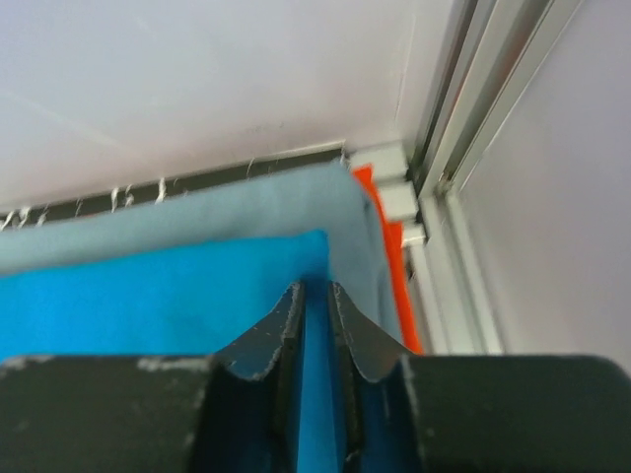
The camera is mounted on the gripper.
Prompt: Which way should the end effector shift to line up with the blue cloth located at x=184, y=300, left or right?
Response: Left.

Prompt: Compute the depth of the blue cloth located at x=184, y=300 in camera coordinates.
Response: 16.1 cm.

